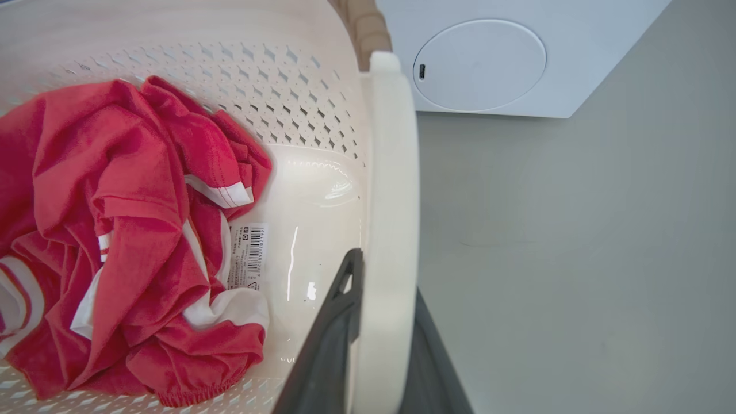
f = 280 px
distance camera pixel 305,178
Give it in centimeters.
approx. 20.3 centimeters
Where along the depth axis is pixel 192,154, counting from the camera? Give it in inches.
approx. 6.7 inches
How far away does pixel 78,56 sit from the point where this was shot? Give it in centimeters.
approx. 15.4 centimeters
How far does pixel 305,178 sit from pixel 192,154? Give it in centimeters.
approx. 7.0 centimeters
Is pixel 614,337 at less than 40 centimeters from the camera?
yes
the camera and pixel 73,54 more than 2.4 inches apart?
yes
